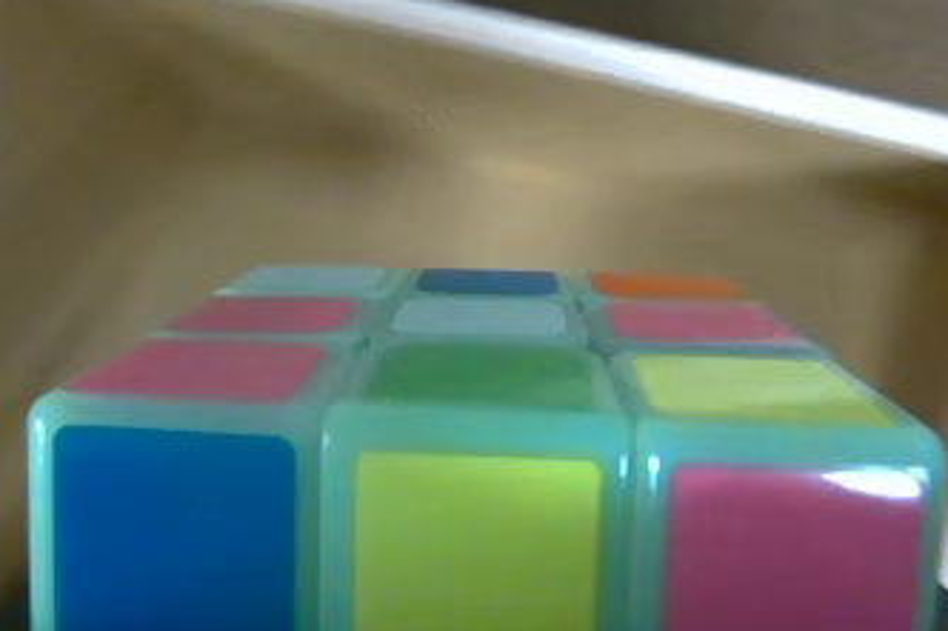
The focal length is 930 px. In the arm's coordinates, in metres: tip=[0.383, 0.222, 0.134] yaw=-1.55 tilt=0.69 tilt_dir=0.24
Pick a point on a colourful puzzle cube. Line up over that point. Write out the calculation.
Colourful puzzle cube: pixel (178, 435)
Going straight down, the gripper lands at: (443, 525)
Offset right in the picture ≈ -0.008 m
Offset up in the picture ≈ 0.009 m
Picture right, in the arm's axes = (cos(yaw), sin(yaw)) = (cos(-1.55), sin(-1.55)) = (0.021, -1.000)
Picture up, in the arm's axes = (-sin(yaw), cos(yaw)) = (1.000, 0.021)
Move = offset right * picture right + offset up * picture up = -0.008 * (0.021, -1.000) + 0.009 * (1.000, 0.021) = (0.009, 0.008) m
New position = tip + move = (0.383, 0.222) + (0.009, 0.008) = (0.392, 0.230) m
Length of the move = sqrt(0.009^2 + 0.008^2) = 0.012 m
Lined up to begin with (within 0.02 m)? 0.012 < 0.02, so yes
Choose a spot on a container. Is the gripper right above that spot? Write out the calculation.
Container: pixel (178, 115)
Going straight down, the gripper lands at: (443, 525)
Offset right in the picture ≈ -0.100 m
Offset up in the picture ≈ 0.091 m
Picture right, in the arm's axes = (cos(yaw), sin(yaw)) = (cos(-1.55), sin(-1.55)) = (0.021, -1.000)
Picture up, in the arm's axes = (-sin(yaw), cos(yaw)) = (1.000, 0.021)
Move = offset right * picture right + offset up * picture up = -0.100 * (0.021, -1.000) + 0.091 * (1.000, 0.021) = (0.089, 0.102) m
New position = tip + move = (0.383, 0.222) + (0.089, 0.102) = (0.472, 0.324) m
Length of the move = sqrt(0.089^2 + 0.102^2) = 0.135 m
Lined up (within 0.02 m)? 0.135 >= 0.02, so no
